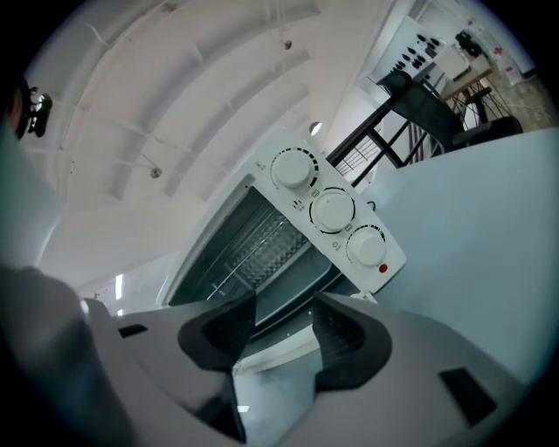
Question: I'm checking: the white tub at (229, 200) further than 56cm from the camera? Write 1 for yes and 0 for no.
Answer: I can't spot any white tub.

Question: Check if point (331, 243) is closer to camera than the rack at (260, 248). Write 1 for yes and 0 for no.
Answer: 1

